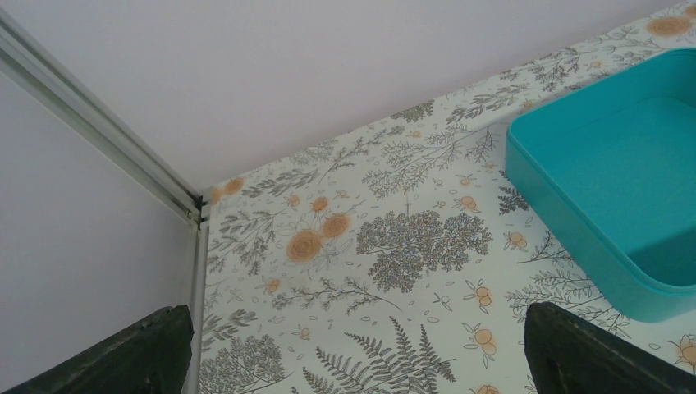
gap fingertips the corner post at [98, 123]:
416 mm
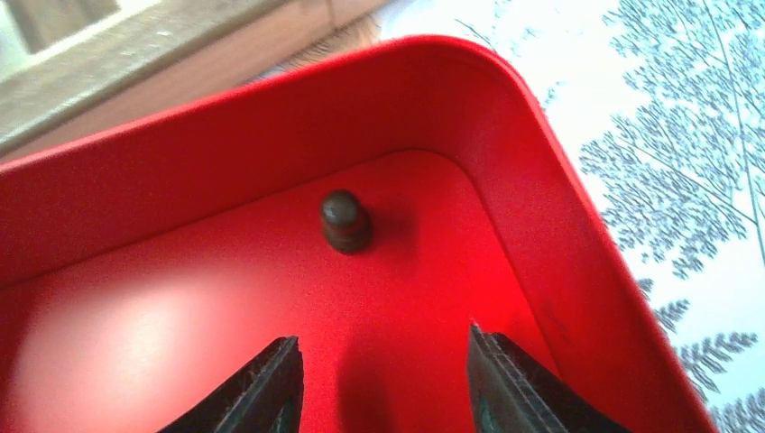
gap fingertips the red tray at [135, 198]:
75 mm
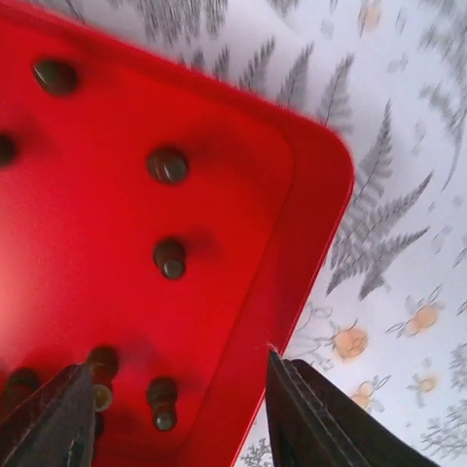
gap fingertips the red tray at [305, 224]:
93 mm
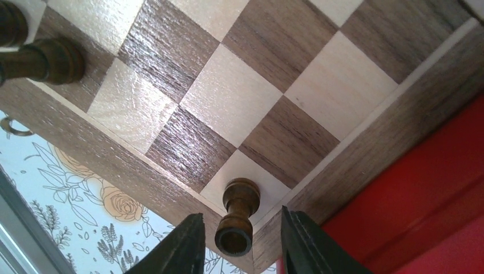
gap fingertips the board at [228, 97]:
51 mm
